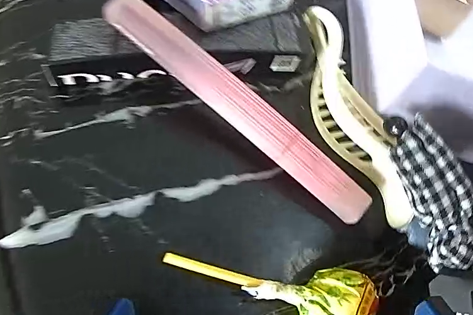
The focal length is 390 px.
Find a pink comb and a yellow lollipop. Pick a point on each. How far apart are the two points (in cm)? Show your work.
Pink comb: at (235, 105), depth ≈ 13.9 cm
Yellow lollipop: at (336, 303), depth ≈ 12.4 cm
Offset in the image plane ≈ 7.7 cm
Depth offset = 13.9 - 12.4 = 1.5 cm
Total distance = √(offset in the image plane² + depth offset²) = √(7.7² + 1.5²) = 7.8 cm
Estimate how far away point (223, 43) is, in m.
0.153
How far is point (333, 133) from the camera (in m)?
0.160
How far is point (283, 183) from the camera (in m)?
0.160
